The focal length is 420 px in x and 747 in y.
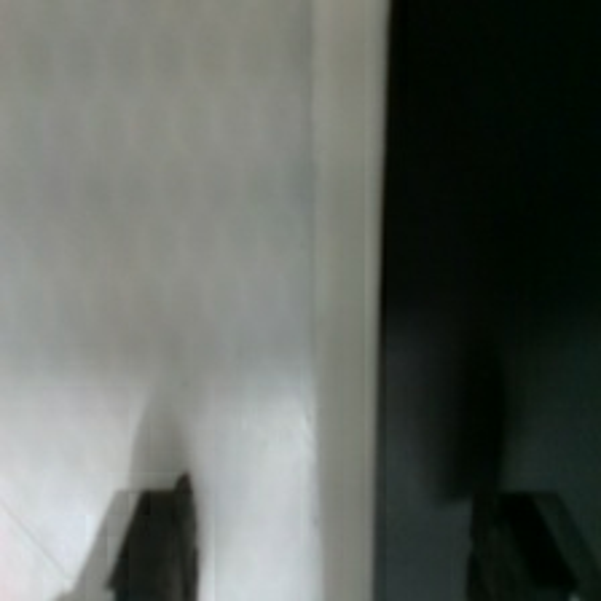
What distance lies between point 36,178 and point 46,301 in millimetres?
13

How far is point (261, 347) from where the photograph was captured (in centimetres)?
8.4

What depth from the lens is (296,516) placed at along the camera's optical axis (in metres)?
0.090

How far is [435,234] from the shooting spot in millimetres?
71

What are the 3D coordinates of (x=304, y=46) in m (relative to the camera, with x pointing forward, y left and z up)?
(0.069, 0.000, 0.023)

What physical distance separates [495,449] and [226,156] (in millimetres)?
58

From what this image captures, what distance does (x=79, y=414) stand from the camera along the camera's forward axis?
8.6cm

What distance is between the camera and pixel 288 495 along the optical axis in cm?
9.0

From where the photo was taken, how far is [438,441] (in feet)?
0.259

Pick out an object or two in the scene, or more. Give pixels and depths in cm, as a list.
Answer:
- panel (162, 242): 7.9 cm

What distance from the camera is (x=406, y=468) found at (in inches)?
3.15

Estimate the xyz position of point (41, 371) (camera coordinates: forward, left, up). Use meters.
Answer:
(0.084, 0.052, -0.008)

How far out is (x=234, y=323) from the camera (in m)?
0.083

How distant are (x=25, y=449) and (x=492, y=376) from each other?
0.092 m
